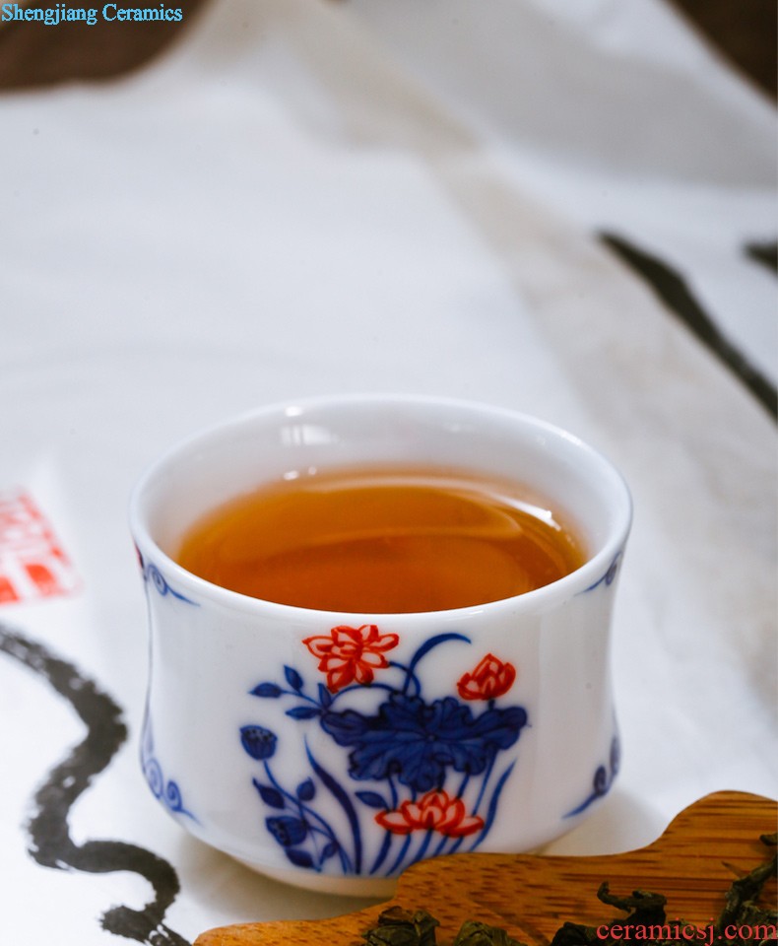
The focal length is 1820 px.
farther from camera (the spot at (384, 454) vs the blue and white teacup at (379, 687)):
The spot at (384, 454).
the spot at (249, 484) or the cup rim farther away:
The spot at (249, 484).
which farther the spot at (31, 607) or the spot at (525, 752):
The spot at (31, 607).
